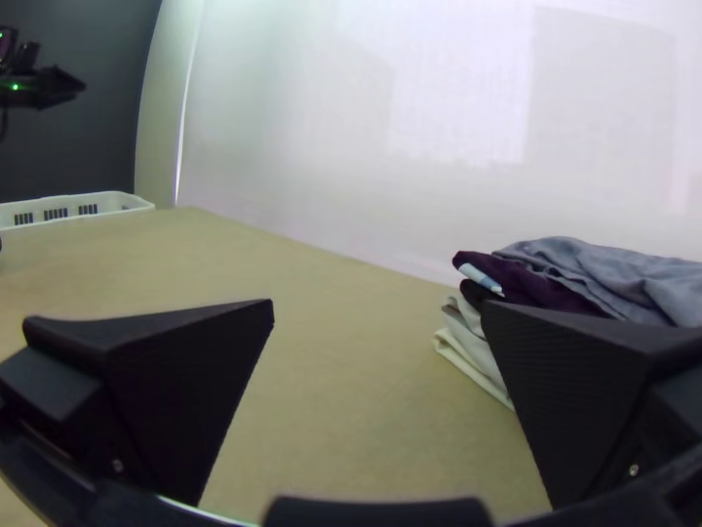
The estimated depth of the point at column 491, row 131 from the camera is 584 millimetres.
Comparing how far the point at column 94, row 227 and the point at column 539, row 446 are from the camera, the nearer is the point at column 539, row 446.
Compared with the point at column 623, row 222, the point at column 189, row 104 is farther from the lens by 618 millimetres.
The camera sees the point at column 207, row 17 at a depth of 979 millimetres.
The z-distance from the camera to the point at column 661, row 223 is 433 millimetres.
